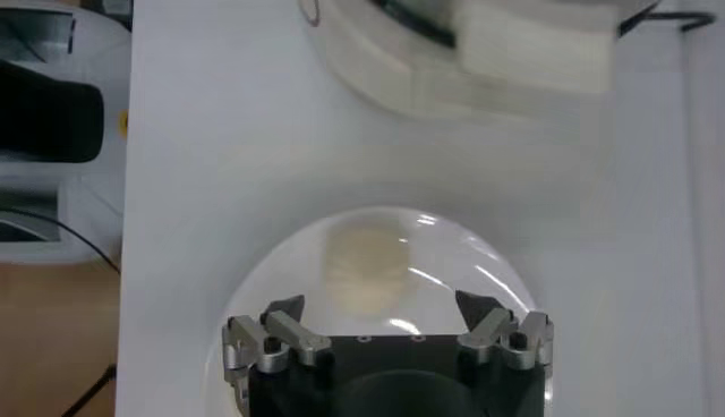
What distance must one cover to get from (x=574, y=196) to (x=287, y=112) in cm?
30.6

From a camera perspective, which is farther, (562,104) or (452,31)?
(562,104)

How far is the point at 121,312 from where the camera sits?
1.044 feet

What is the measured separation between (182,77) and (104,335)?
36.48 inches

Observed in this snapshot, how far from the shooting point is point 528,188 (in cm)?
38.3

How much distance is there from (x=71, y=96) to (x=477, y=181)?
827 mm

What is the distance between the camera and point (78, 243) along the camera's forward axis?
2.539 feet

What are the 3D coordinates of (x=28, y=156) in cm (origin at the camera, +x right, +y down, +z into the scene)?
(-65.9, -11.5, 72.3)

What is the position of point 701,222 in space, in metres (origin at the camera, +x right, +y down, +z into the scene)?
(0.372, 0.008, 0.409)

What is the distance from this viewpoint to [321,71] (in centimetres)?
35.9

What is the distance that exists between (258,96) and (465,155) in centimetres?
20.9

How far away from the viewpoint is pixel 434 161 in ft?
1.22

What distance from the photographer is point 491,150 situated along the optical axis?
0.38 metres

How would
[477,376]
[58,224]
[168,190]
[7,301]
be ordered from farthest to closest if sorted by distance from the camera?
1. [7,301]
2. [58,224]
3. [168,190]
4. [477,376]

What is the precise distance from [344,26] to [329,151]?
0.356 feet

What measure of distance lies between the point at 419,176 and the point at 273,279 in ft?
0.55

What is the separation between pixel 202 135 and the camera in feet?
1.11

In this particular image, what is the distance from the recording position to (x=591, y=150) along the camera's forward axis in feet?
1.30

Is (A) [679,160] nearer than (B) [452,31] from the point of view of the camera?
No

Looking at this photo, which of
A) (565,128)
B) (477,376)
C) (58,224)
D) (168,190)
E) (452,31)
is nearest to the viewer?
(477,376)

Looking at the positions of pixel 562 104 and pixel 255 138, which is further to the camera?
pixel 562 104

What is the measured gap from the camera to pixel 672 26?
16.57 inches

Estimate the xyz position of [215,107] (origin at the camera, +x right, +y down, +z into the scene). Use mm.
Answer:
(-138, -100, 343)
